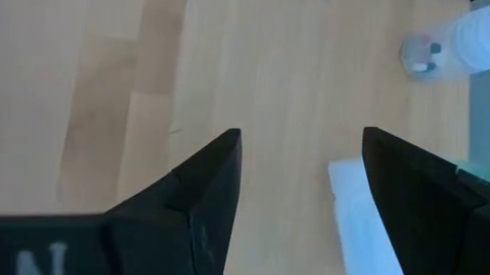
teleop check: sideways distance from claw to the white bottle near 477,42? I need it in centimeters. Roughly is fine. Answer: 9cm to the right
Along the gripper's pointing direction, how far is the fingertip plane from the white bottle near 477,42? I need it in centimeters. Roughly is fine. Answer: 7cm
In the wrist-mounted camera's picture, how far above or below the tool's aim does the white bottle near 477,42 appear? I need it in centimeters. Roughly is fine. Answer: 2cm up
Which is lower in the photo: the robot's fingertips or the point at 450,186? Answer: the point at 450,186
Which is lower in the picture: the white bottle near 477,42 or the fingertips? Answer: the fingertips
